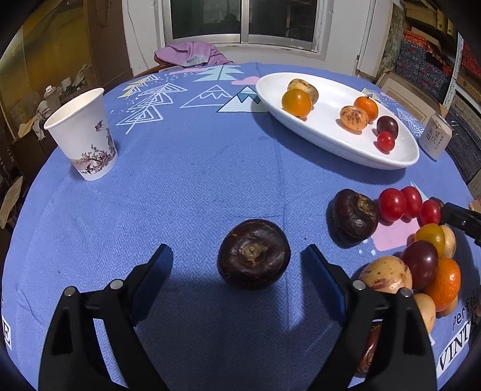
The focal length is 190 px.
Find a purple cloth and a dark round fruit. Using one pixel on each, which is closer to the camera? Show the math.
Purple cloth: pixel (188, 53), depth ~ 73.5 cm
Dark round fruit: pixel (254, 253), depth ~ 9.5 cm
Compare the depths: 9.5 < 73.5
Answer: dark round fruit
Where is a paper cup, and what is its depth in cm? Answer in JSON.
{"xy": [87, 156], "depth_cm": 13.5}
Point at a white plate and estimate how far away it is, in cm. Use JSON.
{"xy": [328, 128], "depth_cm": 20.5}
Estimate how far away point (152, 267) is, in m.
0.082
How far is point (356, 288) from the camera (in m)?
0.063
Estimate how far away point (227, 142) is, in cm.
19.1
